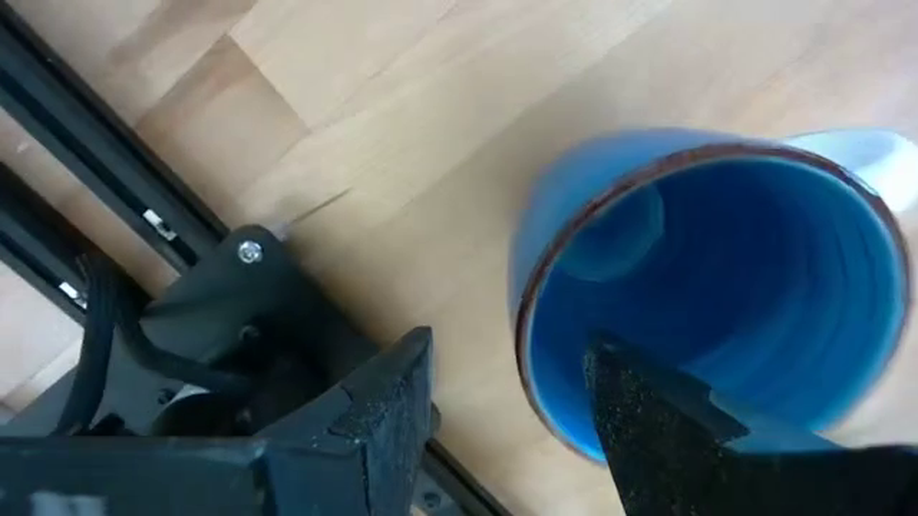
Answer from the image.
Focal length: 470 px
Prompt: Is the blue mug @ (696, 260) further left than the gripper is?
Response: no

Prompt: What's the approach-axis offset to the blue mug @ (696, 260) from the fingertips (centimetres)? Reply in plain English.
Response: The along-axis distance from the fingertips to the blue mug @ (696, 260) works out to 6.6 cm.

